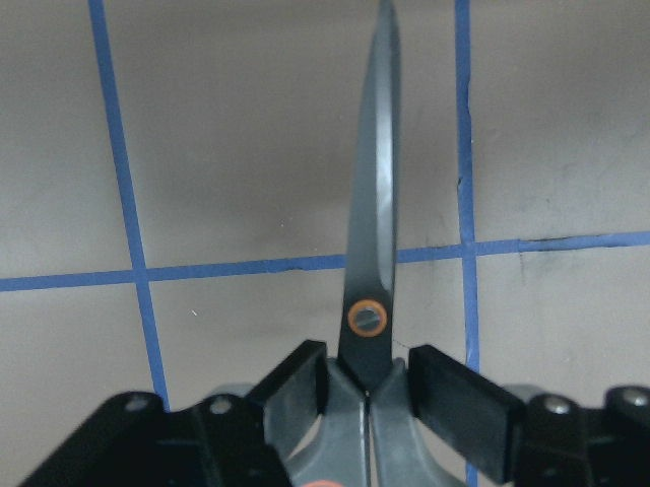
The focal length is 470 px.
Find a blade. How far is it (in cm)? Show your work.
Position in the image: (367, 327)
Edge pixels: (363, 388), (377, 24)
Apparent size = sqrt((377 - 363)^2 + (388 - 24)^2) = 364 px
Actual size: about 10.9 cm
Distance from the camera = focal length * actual size / apparent size = 470 * 10.9 / 364 = 14.1 cm
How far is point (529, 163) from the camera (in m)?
0.324
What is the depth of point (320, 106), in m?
0.320
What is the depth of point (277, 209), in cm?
32.8
